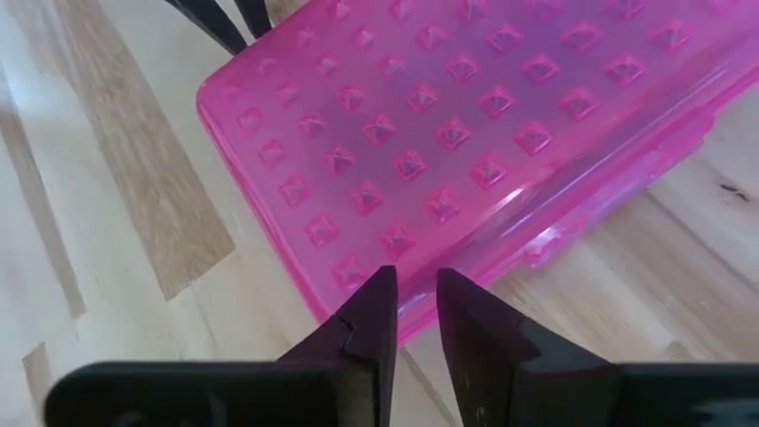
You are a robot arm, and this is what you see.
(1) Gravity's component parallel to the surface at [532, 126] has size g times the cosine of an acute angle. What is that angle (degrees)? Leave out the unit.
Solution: 88
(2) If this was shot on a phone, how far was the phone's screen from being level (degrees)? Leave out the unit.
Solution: 20
